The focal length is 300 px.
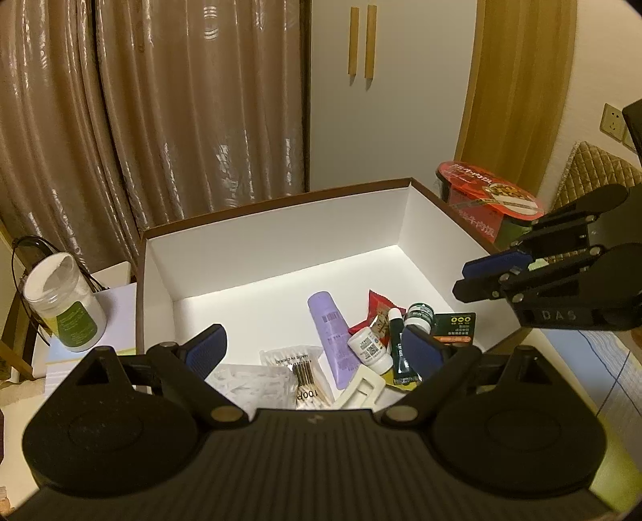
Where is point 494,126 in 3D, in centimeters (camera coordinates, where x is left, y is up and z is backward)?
(-38.4, 27.8, -51.6)

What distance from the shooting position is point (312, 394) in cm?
26.1

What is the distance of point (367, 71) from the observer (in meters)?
0.69

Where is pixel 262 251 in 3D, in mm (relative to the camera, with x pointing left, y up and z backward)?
(64, 5, -357)

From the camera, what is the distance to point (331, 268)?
0.41 meters

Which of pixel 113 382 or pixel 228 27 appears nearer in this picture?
pixel 113 382

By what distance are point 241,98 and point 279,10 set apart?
1.291ft

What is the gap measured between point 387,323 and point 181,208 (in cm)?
116.2

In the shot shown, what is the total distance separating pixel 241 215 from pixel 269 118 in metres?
0.98

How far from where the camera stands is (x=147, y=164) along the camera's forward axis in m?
1.06

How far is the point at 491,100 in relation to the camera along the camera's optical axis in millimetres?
469

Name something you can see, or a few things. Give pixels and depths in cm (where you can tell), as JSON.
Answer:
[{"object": "green jar", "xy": [419, 316], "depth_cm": 30.3}, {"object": "green lip tube", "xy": [399, 348]}, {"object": "dark card", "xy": [455, 327], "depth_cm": 30.0}, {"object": "red snack packet", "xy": [375, 310], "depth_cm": 32.7}, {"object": "cotton swab pack", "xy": [301, 368], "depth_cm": 27.7}, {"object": "red instant-meal bowl", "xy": [489, 200], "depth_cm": 40.0}]

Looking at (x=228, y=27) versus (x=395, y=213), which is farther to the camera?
(x=228, y=27)

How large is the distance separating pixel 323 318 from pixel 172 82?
3.543 ft

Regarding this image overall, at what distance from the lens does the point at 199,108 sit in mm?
1023

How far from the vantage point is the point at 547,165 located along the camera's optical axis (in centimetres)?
71.6

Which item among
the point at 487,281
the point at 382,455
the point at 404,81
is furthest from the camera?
the point at 404,81

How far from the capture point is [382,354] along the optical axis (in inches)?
11.02
